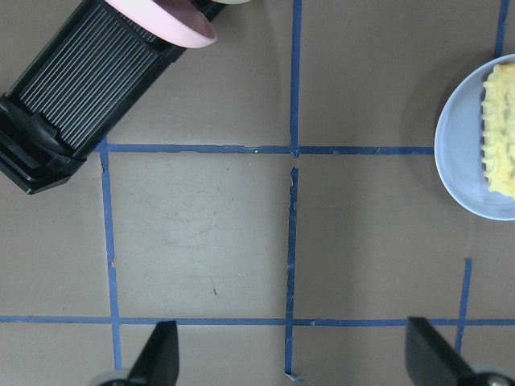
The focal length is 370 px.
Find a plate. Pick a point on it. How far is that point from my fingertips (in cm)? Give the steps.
Where the fingertips would meet: pixel (288, 328), depth ≈ 16.0 cm
Plate: pixel (459, 137), depth ≈ 46.3 cm
Ahead = object depth - fingertip depth = 46.3 - 16.0 = 30.3 cm
Right of the fingertips ≈ 23.5 cm
Down from the fingertips ≈ -12.9 cm
Straight-line distance = √(ahead² + right² + down²) = √(30.3² + 23.5² + (-12.9)²) = 40.5 cm
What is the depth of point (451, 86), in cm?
45.5
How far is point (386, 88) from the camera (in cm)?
45.6
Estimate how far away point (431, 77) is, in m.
0.453
